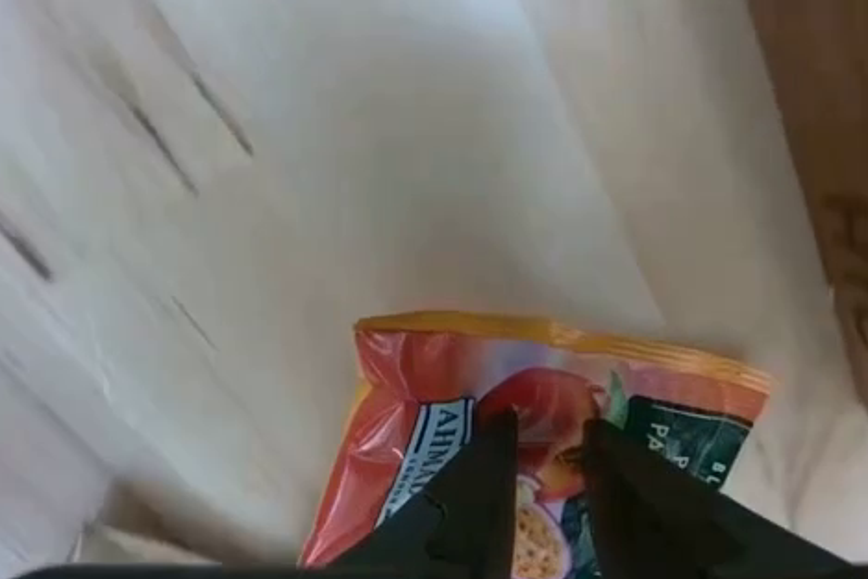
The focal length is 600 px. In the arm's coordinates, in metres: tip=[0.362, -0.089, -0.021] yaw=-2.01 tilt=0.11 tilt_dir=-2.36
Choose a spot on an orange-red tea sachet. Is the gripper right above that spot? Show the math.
Orange-red tea sachet: at (533, 454)
Going straight down, the gripper lands at: (549, 439)
Offset right in the image ≈ -0.005 m
Offset up in the image ≈ 0.003 m
Image right, in the arm's axes = (cos(yaw), sin(yaw)) = (cos(-2.01), sin(-2.01)) = (-0.425, -0.905)
Image up, in the arm's axes = (-sin(yaw), cos(yaw)) = (0.905, -0.425)
Move = offset right × image right + offset up × image up = -0.005 × (-0.425, -0.905) + 0.003 × (0.905, -0.425) = (0.005, 0.003) m
Target = tip + move = (0.362, -0.089) + (0.005, 0.003) = (0.367, -0.086) m
Distance to move = √(0.005² + 0.003²) = 0.006 m
Lined up (within 0.02 m)? 0.006 < 0.02, so yes
